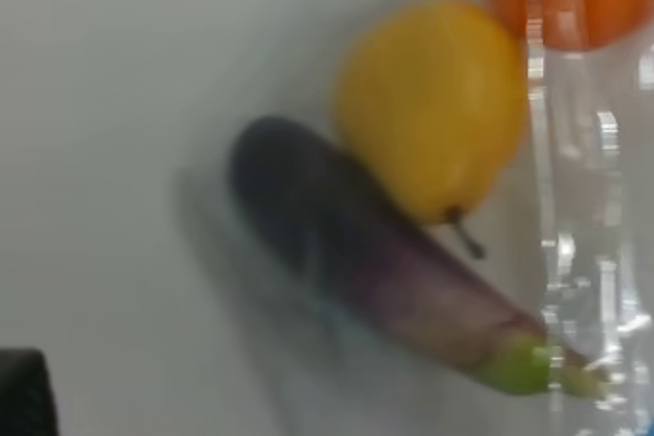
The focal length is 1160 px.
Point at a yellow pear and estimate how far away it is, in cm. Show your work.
Location: (431, 88)
Edge pixels: (371, 169), (507, 33)
Size in pixels = sqrt((507 - 371)**2 + (169 - 33)**2) = 192 px
True size ~ 7.4 cm
Distance from the camera = focal length * true size / size in pixels = 1160 * 7.4 / 192 = 44.7 cm
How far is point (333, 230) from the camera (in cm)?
43.3
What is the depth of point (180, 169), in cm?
46.5
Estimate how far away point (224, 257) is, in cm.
44.1
